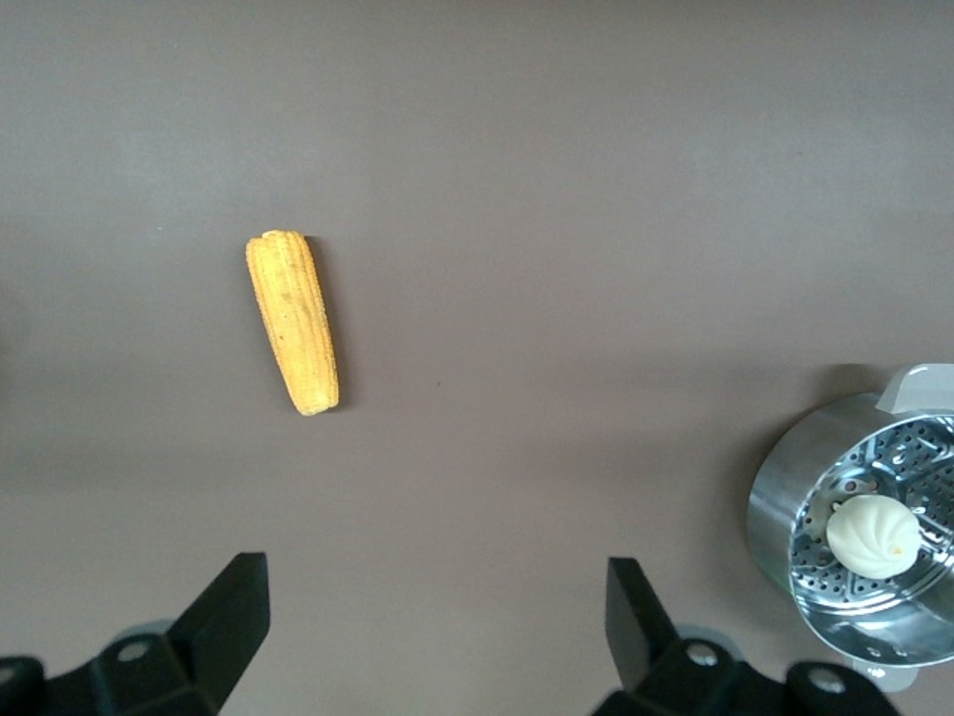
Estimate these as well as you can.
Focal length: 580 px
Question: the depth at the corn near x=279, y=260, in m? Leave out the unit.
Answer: 0.459

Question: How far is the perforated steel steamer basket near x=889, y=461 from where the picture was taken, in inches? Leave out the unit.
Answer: 22.0

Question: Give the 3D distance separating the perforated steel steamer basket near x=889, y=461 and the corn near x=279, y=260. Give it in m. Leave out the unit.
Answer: 0.596

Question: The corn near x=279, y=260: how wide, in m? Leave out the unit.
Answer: 0.049

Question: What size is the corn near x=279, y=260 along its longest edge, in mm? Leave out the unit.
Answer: 151

